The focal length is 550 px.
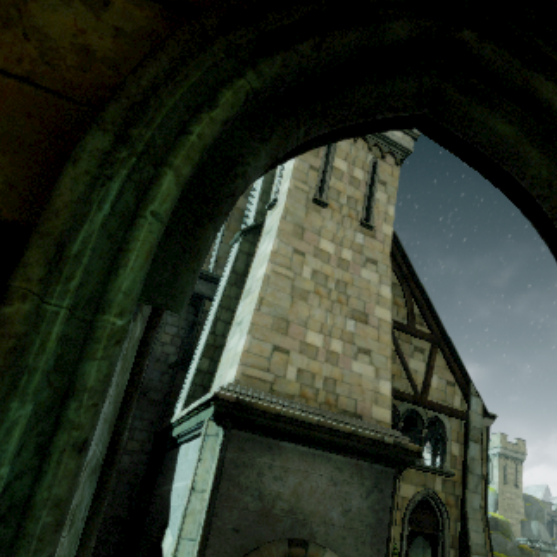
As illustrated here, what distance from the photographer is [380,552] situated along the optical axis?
38.6 feet

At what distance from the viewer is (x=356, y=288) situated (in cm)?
1518

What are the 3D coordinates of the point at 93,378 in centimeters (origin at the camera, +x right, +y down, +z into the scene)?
(-36, 21, 119)

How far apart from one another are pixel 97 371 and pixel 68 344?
0.09 metres

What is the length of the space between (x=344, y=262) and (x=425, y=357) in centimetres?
530

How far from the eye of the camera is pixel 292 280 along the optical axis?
1440 centimetres

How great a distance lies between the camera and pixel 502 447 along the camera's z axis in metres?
54.0

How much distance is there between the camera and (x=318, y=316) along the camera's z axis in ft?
46.7

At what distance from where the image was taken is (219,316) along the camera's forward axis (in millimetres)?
15053

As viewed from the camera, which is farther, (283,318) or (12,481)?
(283,318)

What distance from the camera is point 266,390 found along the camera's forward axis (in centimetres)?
1268

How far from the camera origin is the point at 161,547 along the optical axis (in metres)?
12.4

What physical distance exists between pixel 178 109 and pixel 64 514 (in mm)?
1007

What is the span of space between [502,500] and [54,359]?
60138 mm

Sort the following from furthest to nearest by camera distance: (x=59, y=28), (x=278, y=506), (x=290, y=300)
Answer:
(x=290, y=300) → (x=278, y=506) → (x=59, y=28)

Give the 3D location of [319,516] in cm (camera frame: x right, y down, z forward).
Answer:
(92, 522, 1157)

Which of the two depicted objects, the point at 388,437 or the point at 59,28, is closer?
the point at 59,28

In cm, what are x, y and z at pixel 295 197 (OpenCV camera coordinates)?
(59, -215, 1569)

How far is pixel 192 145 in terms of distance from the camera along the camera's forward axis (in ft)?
4.90

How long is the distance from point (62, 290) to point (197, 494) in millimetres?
10613

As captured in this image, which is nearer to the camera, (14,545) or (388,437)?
(14,545)

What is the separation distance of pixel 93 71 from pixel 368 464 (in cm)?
1230

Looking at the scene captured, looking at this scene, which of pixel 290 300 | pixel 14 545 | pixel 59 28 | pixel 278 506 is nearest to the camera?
pixel 14 545
